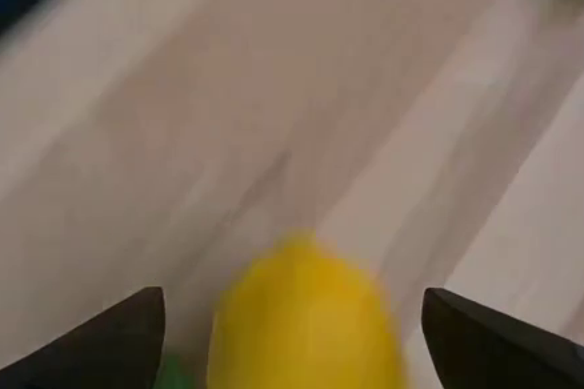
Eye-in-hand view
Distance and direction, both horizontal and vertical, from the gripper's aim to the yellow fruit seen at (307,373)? 0.1 centimeters right / 0.6 centimeters down
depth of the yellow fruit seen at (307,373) 9.4 centimeters
